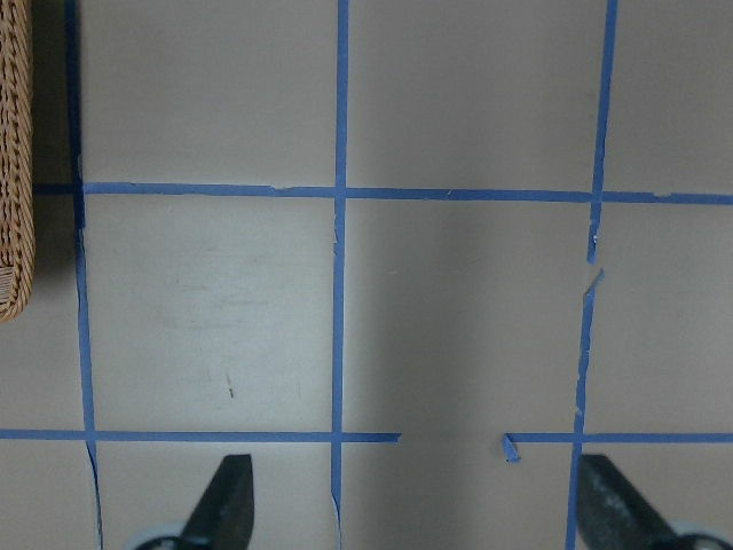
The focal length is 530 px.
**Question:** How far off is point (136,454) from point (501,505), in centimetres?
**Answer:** ~37 cm

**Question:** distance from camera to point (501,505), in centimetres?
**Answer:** ~54 cm

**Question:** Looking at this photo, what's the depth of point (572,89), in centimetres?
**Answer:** ~49 cm

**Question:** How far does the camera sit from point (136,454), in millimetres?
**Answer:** ~523 mm

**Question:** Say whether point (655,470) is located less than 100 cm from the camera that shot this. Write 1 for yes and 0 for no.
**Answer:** 1

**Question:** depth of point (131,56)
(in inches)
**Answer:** ~19 in

